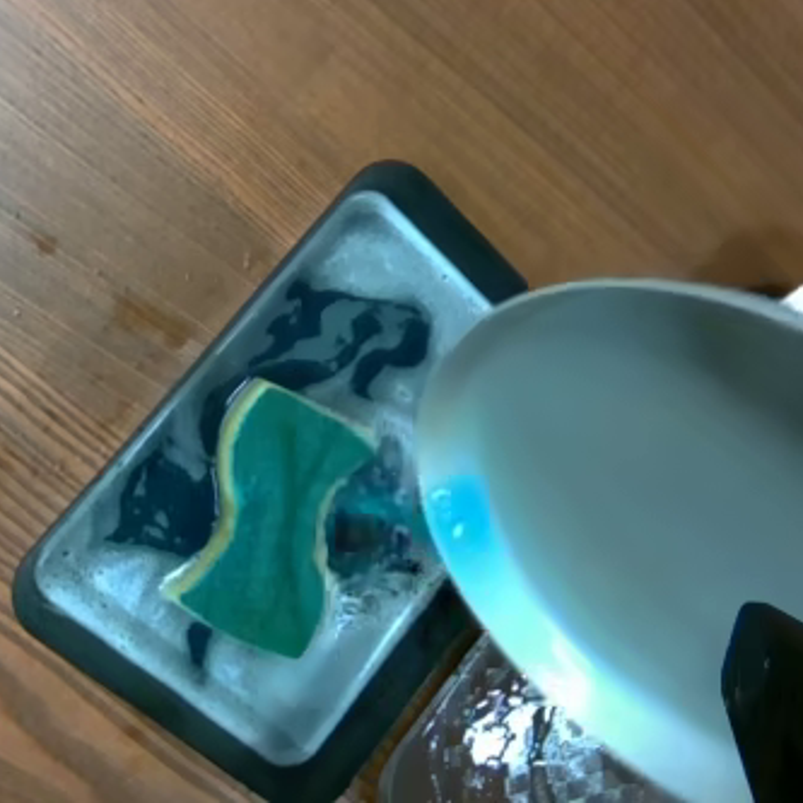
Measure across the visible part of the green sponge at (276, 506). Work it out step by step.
Physical span ≈ 12.0 cm
Edge pixels: (231, 634), (314, 403)
Span in the image = √((314 - 231)² + (634 - 403)²) = 245 px
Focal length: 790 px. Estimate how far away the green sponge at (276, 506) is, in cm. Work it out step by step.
Distance = focal length · physical span / span in the image = 790 · 12.0 / 245 = 38.7 cm
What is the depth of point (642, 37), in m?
0.462
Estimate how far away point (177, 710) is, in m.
0.374
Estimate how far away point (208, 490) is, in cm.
37.7
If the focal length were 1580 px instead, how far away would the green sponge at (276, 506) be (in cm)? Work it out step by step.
Distance = focal length · physical span / span in the image = 1580 · 12.0 / 245 = 77.4 cm
